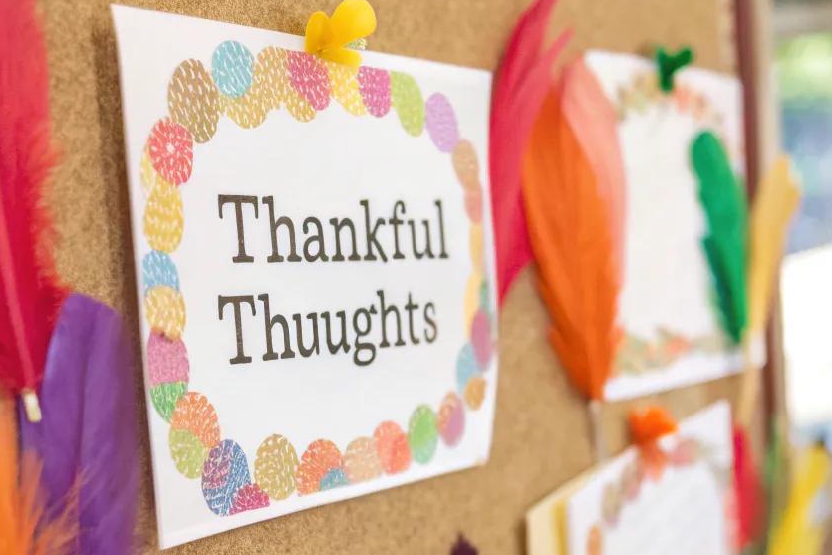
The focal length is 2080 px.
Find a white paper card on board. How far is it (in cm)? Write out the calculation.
Location: (301, 267)
Opposite edges: (274, 33), (329, 501)
Apparent size = √((329 − 274)² + (501 − 33)²) = 471 px
True size ≈ 20.8 cm
Depth = focal length × true size ÷ apparent size = 2080 × 20.8 ÷ 471 = 91.9 cm
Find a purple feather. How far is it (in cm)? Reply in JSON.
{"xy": [92, 509], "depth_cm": 81.1}
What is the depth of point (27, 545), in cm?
77.8
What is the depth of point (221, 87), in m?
0.872
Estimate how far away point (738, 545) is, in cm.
145.6
